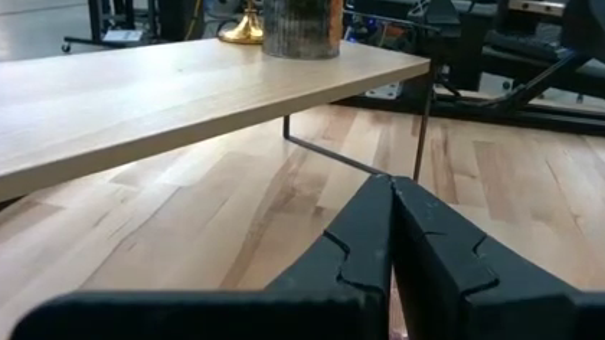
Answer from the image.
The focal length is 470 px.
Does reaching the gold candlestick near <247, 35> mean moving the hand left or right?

left

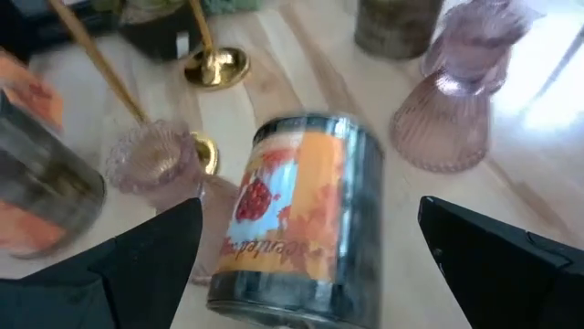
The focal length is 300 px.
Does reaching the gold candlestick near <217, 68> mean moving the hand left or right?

left

